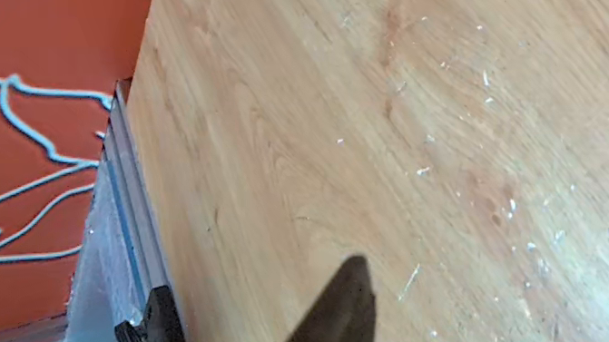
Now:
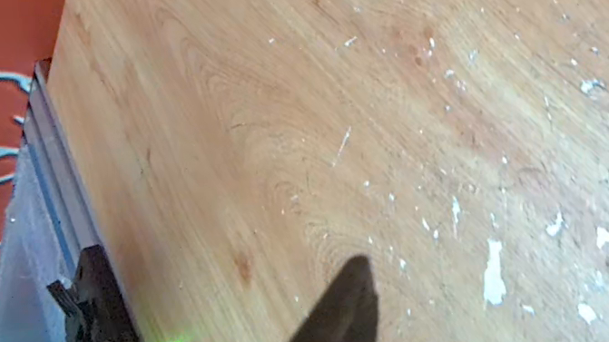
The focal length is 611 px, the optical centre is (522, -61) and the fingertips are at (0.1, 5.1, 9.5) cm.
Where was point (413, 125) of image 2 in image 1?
[487, 288]
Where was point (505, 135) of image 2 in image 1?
[594, 341]
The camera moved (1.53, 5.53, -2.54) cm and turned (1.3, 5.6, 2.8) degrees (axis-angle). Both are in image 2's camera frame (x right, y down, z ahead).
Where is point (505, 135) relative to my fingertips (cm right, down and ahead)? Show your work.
Match in image 1: (594, 341)
Lens distortion: small
With the camera's turn undone = (594, 341) rotated by (-1.3, -5.6, -2.8) degrees = (555, 355)
Parallax in y = 355 − 135 = 220 px
Pixels from centre = 355 − (-61) = 416 px
Depth = (focal length × move down − pixels from centre × move ahead) / parallax = (611 × 5.53 − 416 × (-2.54)) / 220 = (3378.83 − (-1056.64)) / 220 = 4435.47 / 220 = 20.2 cm
Right of the camera ≈ -0.6 cm
Down from the camera ≈ 6.1 cm
Offset = (right, down, depth) − fingertips = (-0.6, 6.1, 20.2) − (0.1, 5.1, 9.5) = (-0.7, 1.0, 10.7) cm
Between the fingers? no
